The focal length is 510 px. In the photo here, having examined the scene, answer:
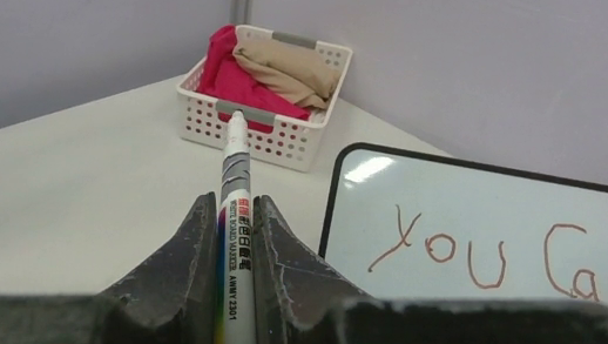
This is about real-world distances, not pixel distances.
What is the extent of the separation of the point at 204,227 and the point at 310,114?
635mm

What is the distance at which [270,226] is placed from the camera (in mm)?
114

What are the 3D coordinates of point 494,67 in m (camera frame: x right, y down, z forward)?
(0.262, -0.146, 0.736)

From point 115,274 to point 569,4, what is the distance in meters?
0.619

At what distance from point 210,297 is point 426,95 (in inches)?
29.69

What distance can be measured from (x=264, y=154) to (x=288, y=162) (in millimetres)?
34

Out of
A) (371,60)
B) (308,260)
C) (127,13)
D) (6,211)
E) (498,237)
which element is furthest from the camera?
(371,60)

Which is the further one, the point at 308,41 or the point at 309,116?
the point at 308,41

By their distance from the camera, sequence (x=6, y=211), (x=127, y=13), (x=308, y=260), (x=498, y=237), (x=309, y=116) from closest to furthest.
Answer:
(x=308, y=260), (x=498, y=237), (x=6, y=211), (x=309, y=116), (x=127, y=13)

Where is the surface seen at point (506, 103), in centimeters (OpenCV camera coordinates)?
(28.0, -9.6, 74.3)

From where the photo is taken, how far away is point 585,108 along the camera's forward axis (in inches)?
27.04

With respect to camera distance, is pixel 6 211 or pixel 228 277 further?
pixel 6 211

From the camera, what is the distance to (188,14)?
0.890 meters

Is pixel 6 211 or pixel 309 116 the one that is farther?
pixel 309 116

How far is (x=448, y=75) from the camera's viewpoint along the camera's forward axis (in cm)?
78.1

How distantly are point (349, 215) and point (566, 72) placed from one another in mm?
429

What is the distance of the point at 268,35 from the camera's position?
2.891ft

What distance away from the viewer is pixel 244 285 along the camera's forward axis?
0.111m

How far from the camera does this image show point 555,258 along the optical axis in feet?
1.354

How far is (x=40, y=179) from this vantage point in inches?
23.25

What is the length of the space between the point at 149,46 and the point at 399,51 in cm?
42.2

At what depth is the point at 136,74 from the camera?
2.837 feet

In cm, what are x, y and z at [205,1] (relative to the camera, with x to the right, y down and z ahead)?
(-18.1, -31.4, 90.7)
